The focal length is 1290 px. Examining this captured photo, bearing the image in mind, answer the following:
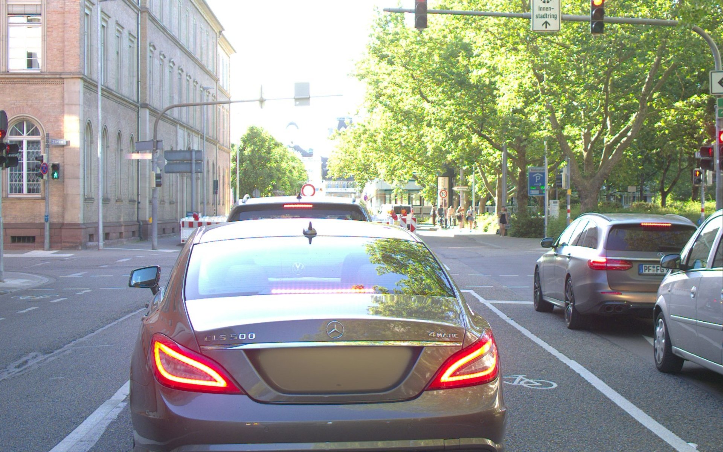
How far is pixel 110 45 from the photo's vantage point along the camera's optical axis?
146 ft

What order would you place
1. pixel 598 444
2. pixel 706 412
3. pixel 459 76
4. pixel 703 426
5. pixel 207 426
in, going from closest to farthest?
pixel 207 426, pixel 598 444, pixel 703 426, pixel 706 412, pixel 459 76

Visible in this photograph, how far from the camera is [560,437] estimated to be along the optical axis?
859 centimetres

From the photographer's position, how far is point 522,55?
55.2 metres

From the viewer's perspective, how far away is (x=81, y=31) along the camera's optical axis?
44.2m

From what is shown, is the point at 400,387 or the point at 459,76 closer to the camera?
the point at 400,387

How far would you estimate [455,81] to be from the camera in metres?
67.1

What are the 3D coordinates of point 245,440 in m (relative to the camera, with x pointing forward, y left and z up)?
(5.60, 0.49, -0.95)

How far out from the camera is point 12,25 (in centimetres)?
4434

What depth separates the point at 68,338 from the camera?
1547cm

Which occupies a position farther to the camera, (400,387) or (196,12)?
(196,12)

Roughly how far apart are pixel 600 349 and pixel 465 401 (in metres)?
8.57

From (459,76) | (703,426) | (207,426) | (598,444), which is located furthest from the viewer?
(459,76)

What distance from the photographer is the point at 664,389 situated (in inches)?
432

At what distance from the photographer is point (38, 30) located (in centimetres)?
4454

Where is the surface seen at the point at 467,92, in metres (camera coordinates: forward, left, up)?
(66.62, -5.58, 6.59)

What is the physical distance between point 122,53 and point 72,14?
5.81 metres

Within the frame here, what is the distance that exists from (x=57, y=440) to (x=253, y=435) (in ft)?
11.1

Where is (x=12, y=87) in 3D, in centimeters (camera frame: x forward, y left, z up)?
(4436, 1192, 456)

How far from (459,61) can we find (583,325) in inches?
1996

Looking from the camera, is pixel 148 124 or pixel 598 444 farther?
pixel 148 124

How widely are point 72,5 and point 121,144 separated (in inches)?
283

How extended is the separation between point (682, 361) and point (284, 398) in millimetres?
7005
